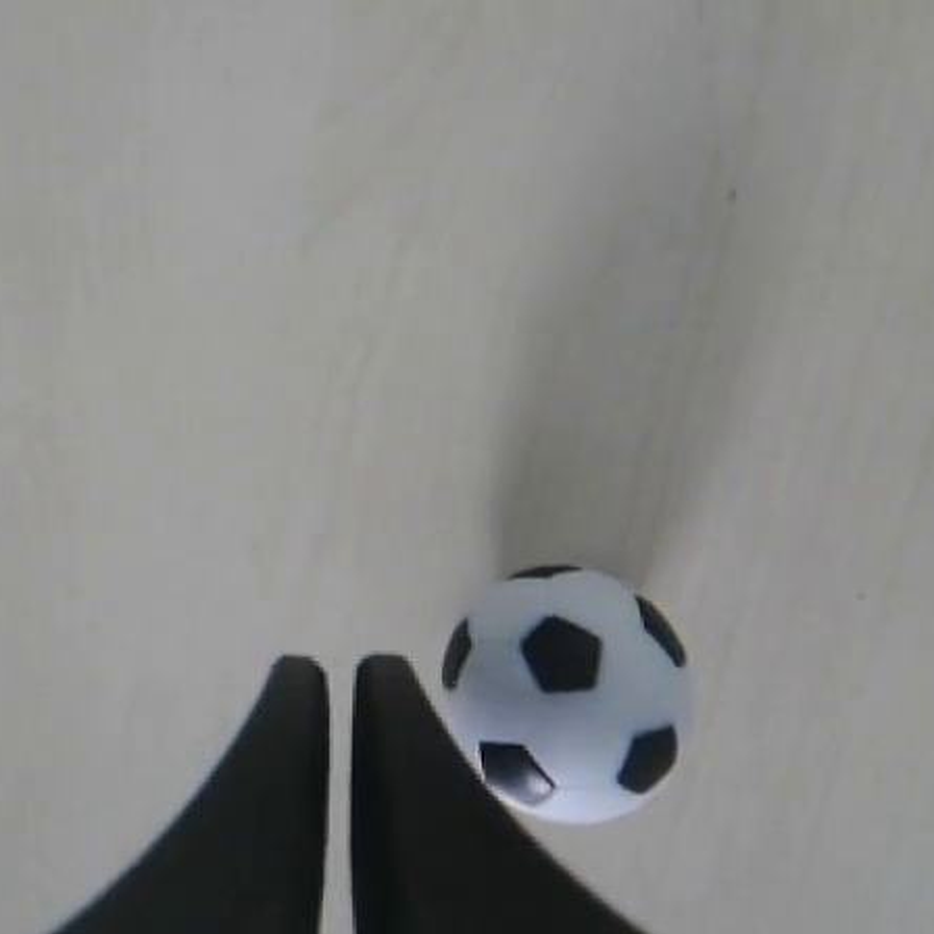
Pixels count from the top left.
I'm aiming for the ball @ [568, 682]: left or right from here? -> right
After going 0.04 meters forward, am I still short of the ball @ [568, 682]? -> no
